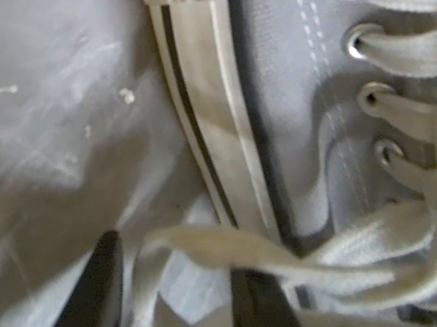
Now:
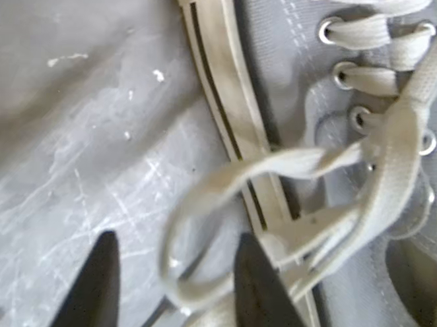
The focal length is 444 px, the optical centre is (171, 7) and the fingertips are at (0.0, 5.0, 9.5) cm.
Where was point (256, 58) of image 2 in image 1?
[259, 89]
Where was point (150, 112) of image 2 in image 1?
[115, 148]
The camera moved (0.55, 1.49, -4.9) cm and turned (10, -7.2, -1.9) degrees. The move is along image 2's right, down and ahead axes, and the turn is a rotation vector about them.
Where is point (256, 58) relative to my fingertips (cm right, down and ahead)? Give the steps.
Same point in image 1: (259, 89)
Lens distortion: small
Without the rotation = (259, 89) rotated by (-10, 7.2, 1.9) degrees = (321, 181)
Parallax in y = 181 - 58 = 123 px
Pixels from centre = 181 - 7 = 174 px
Depth = (focal length * move down - pixels from centre * move ahead) / parallax = (444 * 1.49 - 174 * (-4.9)) / 123 = (661.56 - (-852.6)) / 123 = 1514.16 / 123 = 12.3 cm
Right of the camera = (x - centre x) * depth / focal length = (256 - 171) * 12.3 / 444 = 2.4 cm
Down from the camera = (y - centre y) * depth / focal length = (58 - 7) * 12.3 / 444 = 1.4 cm
Offset = (right, down, depth) - fingertips = (2.4, 1.4, 12.3) - (0.0, 5.0, 9.5) = (2.4, -3.6, 2.8) cm
Between the fingers? no
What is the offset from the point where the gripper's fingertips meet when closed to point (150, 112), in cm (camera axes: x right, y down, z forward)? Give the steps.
Same point in image 1: (115, 148)
Lens distortion: small
Without the rotation = (115, 148) rotated by (-10, 7.2, 1.9) degrees = (163, 236)
Parallax in y = 236 - 112 = 124 px
Pixels from centre = 236 - 7 = 229 px
Depth = (focal length * move down - pixels from centre * move ahead) / parallax = (444 * 1.49 - 229 * (-4.9)) / 124 = (661.56 - (-1122.1)) / 124 = 1783.66 / 124 = 14.4 cm
Right of the camera: about -0.7 cm
Down from the camera: about 3.2 cm
Offset = (right, down, depth) - fingertips = (-0.7, 3.2, 14.4) - (0.0, 5.0, 9.5) = (-0.7, -1.8, 4.9) cm
Between the fingers? no
